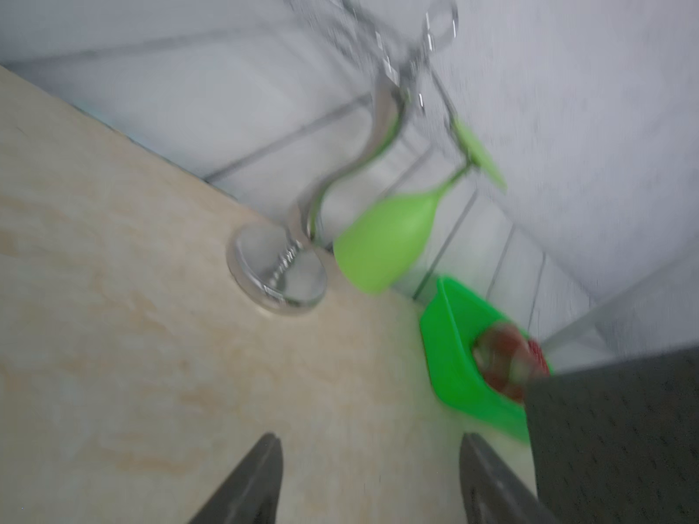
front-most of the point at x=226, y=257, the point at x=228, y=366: The point at x=228, y=366.
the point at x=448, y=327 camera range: 494 mm.
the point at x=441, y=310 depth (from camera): 534 mm.
